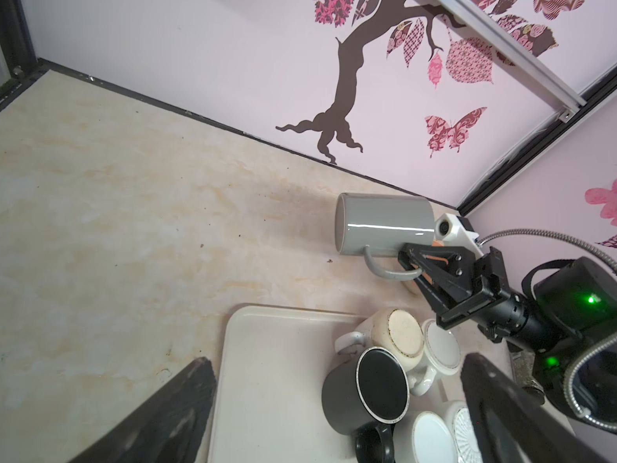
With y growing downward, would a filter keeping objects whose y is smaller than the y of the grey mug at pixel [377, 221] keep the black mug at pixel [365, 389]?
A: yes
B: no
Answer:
B: no
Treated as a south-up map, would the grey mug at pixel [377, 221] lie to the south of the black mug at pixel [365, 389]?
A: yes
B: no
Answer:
A: yes
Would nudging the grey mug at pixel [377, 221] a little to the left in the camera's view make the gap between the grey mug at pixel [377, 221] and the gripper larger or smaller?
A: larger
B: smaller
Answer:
B: smaller
